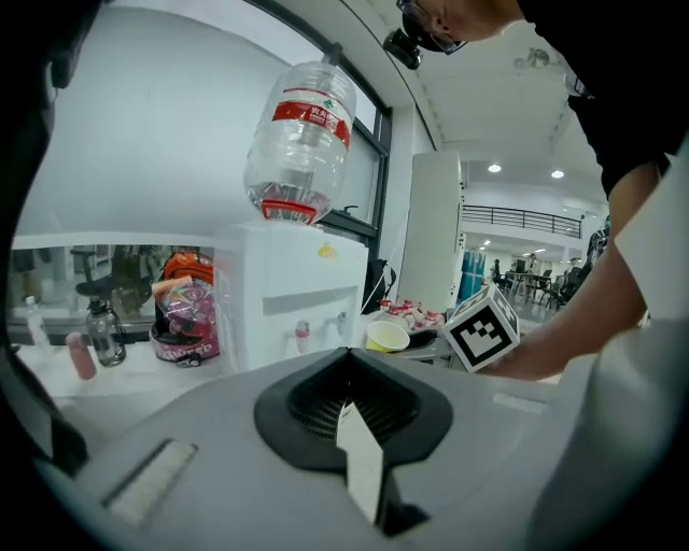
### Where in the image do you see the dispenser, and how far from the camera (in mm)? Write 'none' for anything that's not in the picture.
(x=290, y=290), 234 mm

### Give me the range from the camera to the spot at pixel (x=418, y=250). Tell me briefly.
Maybe 1251 mm.

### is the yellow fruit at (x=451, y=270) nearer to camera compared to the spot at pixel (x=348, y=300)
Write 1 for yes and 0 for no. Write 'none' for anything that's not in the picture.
none

